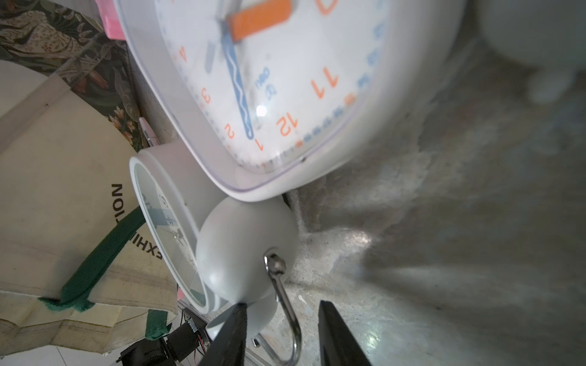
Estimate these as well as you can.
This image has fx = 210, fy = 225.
Prompt: Camera-to-white alarm clock at (279, 81) range (cm)?
Response: 7 centimeters

Prompt: Gripper needs to face the white alarm clock at (279, 81). What's the shift across and up/down (cm)?
Response: left 0 centimeters and up 9 centimeters

